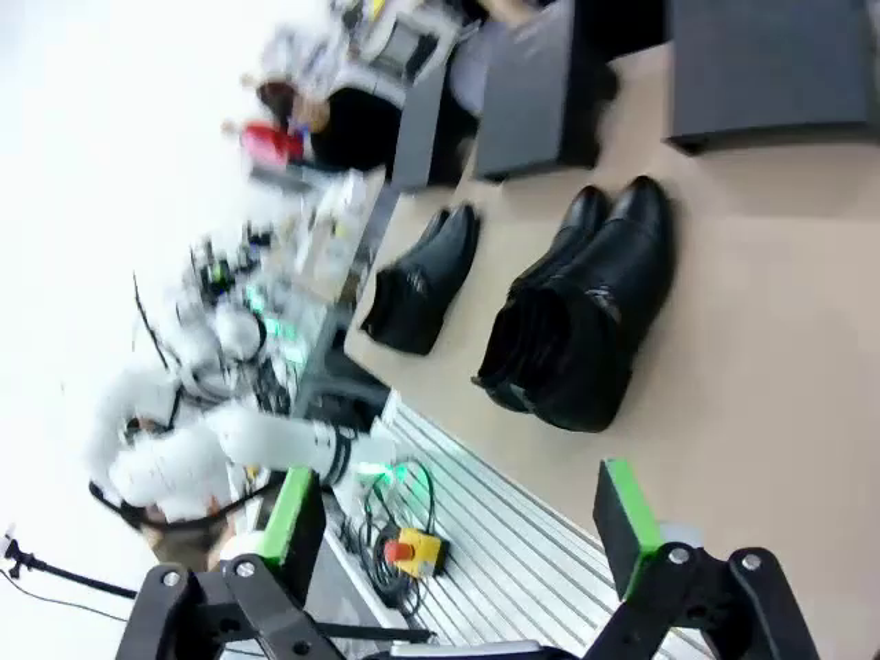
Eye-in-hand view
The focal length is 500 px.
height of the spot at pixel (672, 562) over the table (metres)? 0.261 metres.
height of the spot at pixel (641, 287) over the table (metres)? 0.036 metres.
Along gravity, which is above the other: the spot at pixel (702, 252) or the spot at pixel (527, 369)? The spot at pixel (527, 369).
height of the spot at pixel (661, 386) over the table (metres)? 0.000 metres.
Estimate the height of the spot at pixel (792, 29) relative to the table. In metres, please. 0.084 metres.
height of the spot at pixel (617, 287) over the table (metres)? 0.058 metres.
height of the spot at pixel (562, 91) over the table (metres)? 0.084 metres.
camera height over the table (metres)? 0.374 metres.
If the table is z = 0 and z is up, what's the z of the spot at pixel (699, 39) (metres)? 0.087 metres.
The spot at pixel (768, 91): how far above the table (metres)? 0.070 metres.
